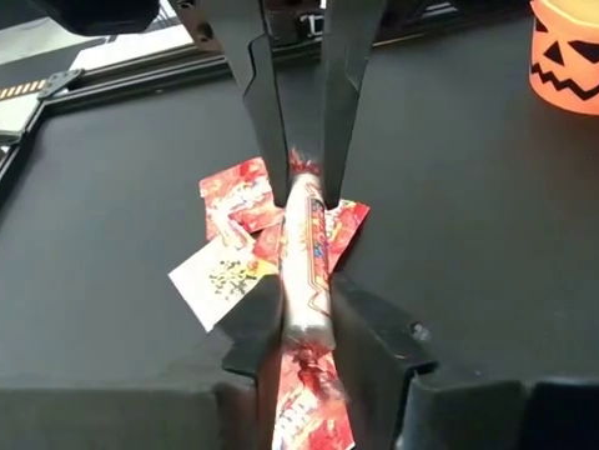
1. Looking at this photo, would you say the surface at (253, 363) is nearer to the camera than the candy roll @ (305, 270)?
Yep.
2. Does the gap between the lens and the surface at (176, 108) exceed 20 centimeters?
Yep.
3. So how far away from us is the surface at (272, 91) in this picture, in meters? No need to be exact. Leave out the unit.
0.12
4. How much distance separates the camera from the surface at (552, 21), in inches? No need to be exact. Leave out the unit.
13
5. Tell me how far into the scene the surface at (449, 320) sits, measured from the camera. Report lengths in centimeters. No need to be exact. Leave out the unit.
28
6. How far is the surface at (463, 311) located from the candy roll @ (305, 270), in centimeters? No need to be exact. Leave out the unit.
21
